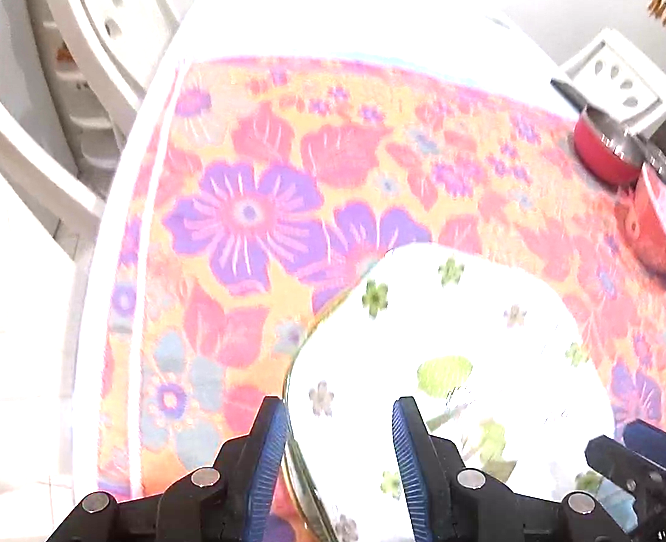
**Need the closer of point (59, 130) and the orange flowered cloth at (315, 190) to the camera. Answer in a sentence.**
Between point (59, 130) and the orange flowered cloth at (315, 190), the one more in the foreground is the orange flowered cloth at (315, 190).

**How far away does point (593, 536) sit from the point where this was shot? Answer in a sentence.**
The camera's distance to point (593, 536) comes out to 0.05m.

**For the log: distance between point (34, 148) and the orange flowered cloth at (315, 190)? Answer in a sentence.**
The straight-line distance between point (34, 148) and the orange flowered cloth at (315, 190) is 0.28m.

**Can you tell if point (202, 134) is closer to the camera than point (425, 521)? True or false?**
false

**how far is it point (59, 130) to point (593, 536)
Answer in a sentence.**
The real-world distance between point (59, 130) and point (593, 536) is approximately 1.44m.

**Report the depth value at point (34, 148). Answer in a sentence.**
The camera is separated from point (34, 148) by 0.26m.

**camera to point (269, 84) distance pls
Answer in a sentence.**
The range from the camera to point (269, 84) is 0.35m.

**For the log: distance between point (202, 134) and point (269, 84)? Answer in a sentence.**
Point (202, 134) and point (269, 84) are 0.10m apart.

